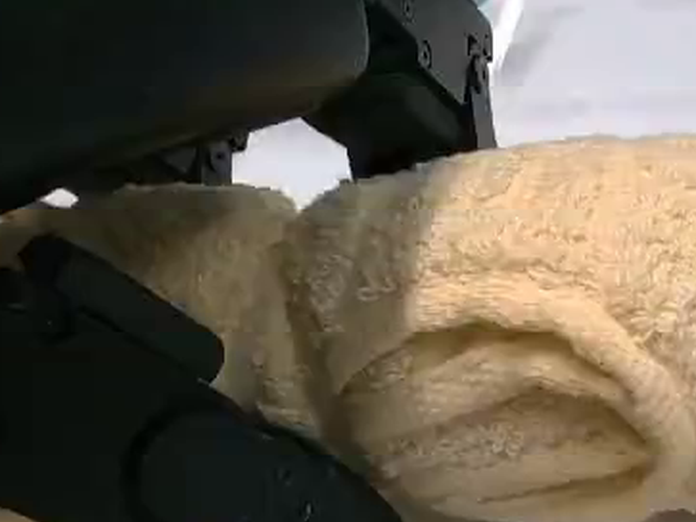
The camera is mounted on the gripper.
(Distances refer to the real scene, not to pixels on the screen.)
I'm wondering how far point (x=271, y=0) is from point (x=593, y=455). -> ~7.4 cm
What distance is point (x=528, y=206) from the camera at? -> ~10.3 cm
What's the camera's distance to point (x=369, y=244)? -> ~10.7 cm
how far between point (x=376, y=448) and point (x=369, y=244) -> ~3.0 cm
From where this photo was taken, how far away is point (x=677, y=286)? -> ~9.4 cm
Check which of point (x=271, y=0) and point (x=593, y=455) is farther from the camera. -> Point (x=593, y=455)
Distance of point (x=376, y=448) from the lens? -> ~11.1 cm
